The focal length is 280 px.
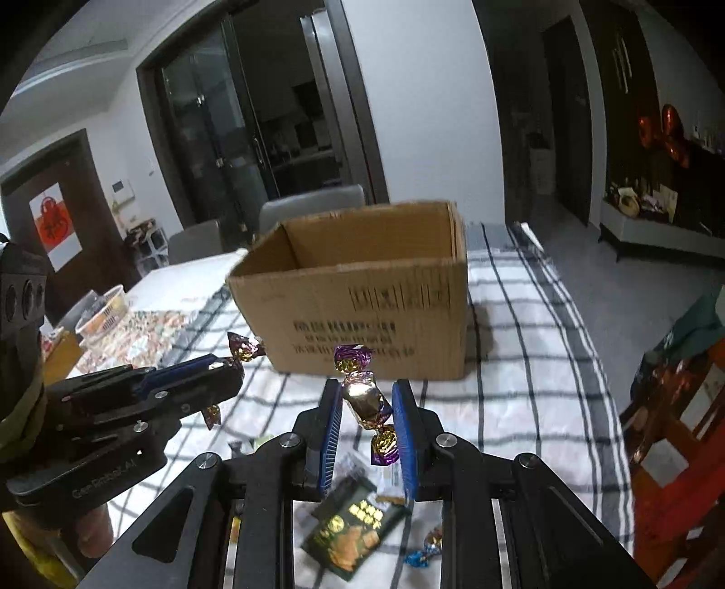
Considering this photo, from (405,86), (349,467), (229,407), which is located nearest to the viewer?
(349,467)

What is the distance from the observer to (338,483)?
212mm

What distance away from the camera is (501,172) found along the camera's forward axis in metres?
1.107

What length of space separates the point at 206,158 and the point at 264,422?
193.5cm

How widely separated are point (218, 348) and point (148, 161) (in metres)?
2.084

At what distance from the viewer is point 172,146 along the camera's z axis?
1.417m

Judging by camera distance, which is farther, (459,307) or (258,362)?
(258,362)

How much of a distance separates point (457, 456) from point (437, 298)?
159 mm

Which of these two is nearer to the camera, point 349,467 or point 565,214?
point 349,467

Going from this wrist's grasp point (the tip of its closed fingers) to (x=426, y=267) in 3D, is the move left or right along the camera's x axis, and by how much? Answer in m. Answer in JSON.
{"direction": "right", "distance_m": 0.043}

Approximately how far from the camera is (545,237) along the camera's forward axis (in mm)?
1905

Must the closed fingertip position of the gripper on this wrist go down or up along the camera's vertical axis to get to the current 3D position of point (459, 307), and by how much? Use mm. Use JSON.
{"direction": "up", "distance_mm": 40}

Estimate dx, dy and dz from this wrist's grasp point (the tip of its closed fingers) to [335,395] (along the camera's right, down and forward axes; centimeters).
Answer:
(-1.3, -0.4, -2.4)

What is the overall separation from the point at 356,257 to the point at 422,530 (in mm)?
328

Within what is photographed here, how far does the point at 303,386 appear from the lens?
32.7 centimetres

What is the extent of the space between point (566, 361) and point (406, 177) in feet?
4.022

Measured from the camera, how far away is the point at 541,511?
0.151ft

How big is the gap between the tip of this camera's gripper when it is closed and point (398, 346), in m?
0.137

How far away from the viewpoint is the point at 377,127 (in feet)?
3.662

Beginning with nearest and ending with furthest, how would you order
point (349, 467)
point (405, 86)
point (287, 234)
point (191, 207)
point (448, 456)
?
point (448, 456), point (349, 467), point (287, 234), point (405, 86), point (191, 207)

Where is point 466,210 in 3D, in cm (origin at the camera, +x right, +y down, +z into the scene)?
(50.3, -51.7, 128.6)

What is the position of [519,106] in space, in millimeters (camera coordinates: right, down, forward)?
(1841, -2475, 2301)

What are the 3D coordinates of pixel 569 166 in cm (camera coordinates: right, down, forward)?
(213.1, -153.6, 205.8)

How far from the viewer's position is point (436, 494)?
0.065m

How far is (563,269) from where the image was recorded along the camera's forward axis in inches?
60.39

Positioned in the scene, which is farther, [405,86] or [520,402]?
[405,86]

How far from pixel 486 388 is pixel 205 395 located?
0.259 metres
